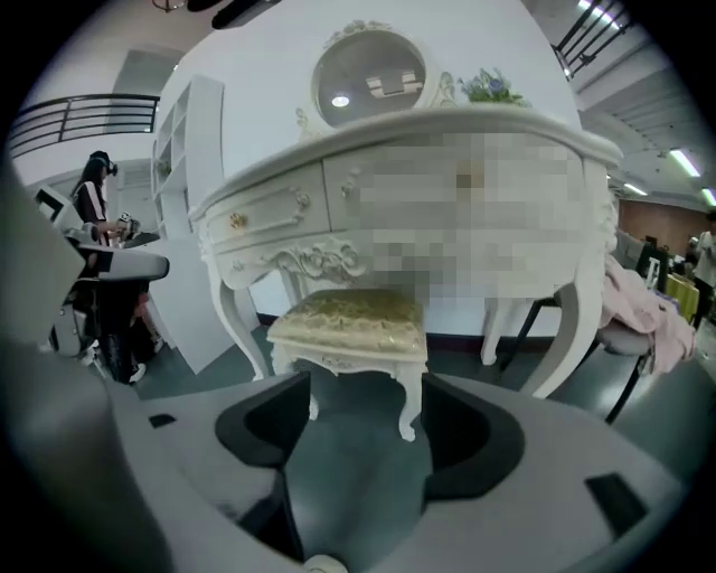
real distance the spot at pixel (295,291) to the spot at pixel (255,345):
32.8 cm
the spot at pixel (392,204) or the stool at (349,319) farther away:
the stool at (349,319)
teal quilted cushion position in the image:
no teal quilted cushion in view
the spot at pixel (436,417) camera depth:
7.2 cm
